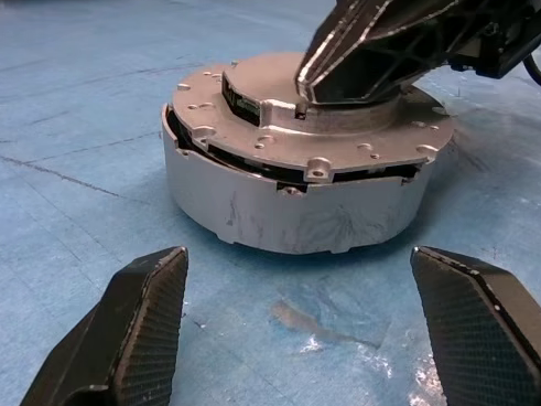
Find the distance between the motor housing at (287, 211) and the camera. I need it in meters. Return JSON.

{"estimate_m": 0.122}

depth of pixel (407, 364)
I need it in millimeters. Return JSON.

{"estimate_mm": 109}

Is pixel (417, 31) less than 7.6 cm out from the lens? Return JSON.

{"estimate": false}

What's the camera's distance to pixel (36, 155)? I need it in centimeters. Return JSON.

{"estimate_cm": 18.6}

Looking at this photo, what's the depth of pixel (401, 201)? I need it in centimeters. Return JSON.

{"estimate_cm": 13.0}

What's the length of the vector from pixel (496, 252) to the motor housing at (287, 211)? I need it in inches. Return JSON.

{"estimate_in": 3.2}

